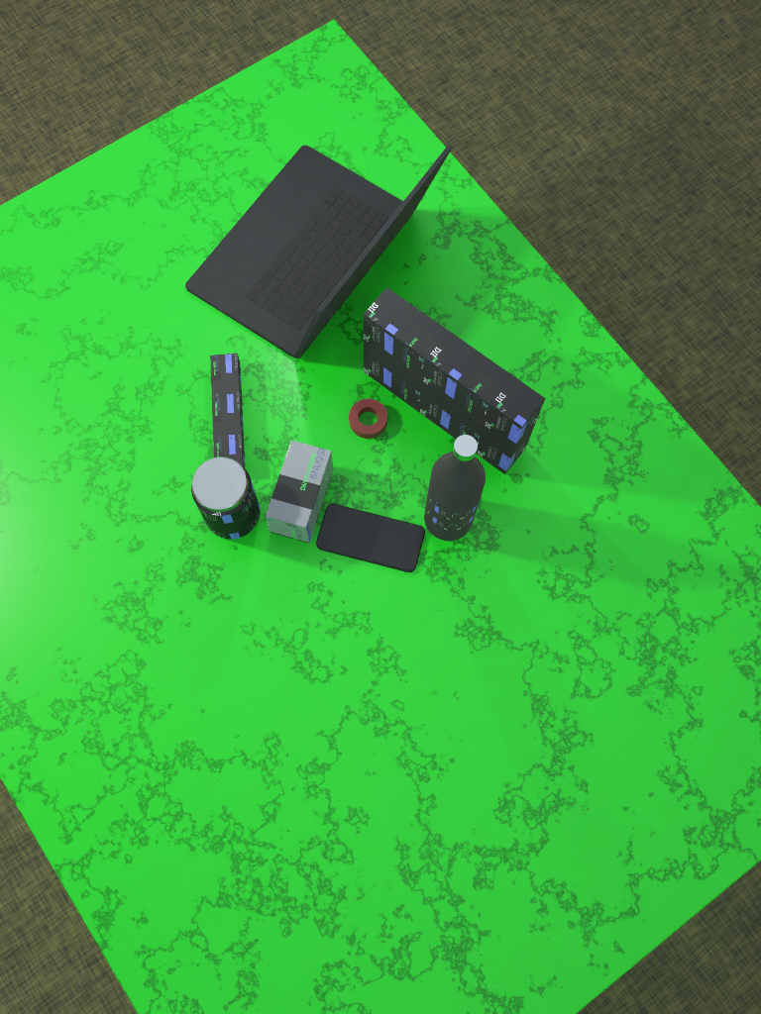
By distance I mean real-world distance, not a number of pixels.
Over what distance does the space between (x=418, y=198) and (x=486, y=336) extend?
246mm

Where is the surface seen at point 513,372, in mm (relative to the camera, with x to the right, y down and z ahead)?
(218, -219, 1662)

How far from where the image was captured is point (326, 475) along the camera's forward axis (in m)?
1.547

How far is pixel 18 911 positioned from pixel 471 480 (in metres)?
1.474

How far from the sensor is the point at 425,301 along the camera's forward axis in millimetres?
1702

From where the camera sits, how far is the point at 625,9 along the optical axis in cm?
291.4

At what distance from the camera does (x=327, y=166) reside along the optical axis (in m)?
1.770

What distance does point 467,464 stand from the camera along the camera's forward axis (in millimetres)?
1324

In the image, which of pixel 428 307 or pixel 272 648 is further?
pixel 428 307

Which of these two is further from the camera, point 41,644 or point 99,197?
point 99,197

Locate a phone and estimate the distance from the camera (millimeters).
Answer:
(371, 538), 1563 millimeters

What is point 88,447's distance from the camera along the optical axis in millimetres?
1615

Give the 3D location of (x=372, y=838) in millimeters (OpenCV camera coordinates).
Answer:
(-12, 466, 1433)

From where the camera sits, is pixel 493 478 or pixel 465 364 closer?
pixel 465 364

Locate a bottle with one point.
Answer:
(455,490)

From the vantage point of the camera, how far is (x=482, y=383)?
56.79 inches

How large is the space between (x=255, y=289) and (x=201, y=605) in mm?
537

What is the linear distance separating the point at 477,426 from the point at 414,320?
0.606ft

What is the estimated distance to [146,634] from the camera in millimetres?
1521
